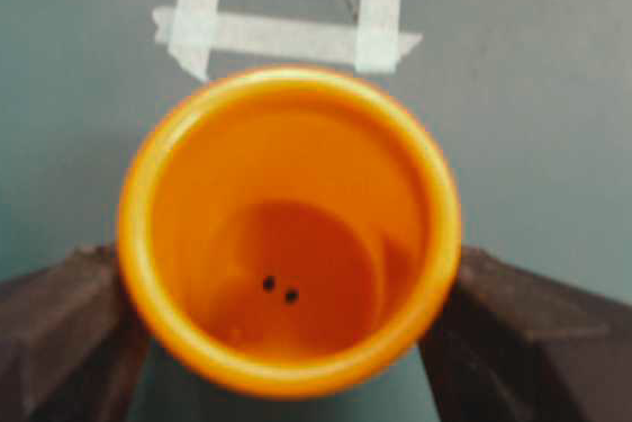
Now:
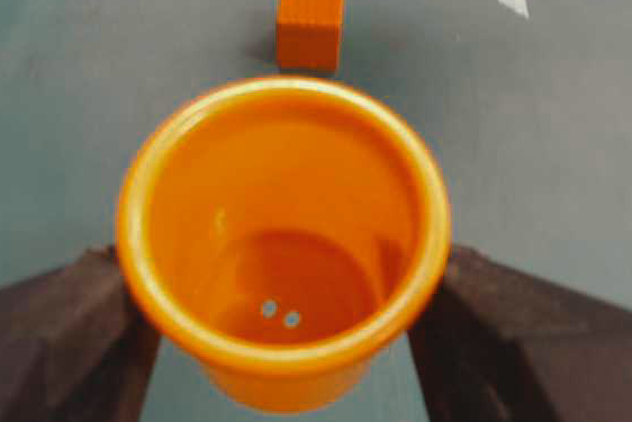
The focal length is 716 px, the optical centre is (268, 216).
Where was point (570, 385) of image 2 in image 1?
on the gripper
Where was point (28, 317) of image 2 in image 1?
on the gripper
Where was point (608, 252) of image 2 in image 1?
out of view
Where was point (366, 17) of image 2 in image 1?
out of view
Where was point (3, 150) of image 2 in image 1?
out of view
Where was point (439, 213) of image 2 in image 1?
moved
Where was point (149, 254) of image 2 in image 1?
moved
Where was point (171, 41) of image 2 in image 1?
out of view
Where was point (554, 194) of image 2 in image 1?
[600, 6]
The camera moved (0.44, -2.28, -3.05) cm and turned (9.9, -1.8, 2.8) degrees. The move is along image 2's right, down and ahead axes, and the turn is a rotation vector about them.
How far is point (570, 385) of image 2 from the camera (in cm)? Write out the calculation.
Same point in image 1: it moves with the camera, so can't triangulate
Depth ≈ 7.6 cm
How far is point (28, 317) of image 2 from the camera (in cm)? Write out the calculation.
Same point in image 1: it moves with the camera, so can't triangulate
Depth ≈ 8.9 cm
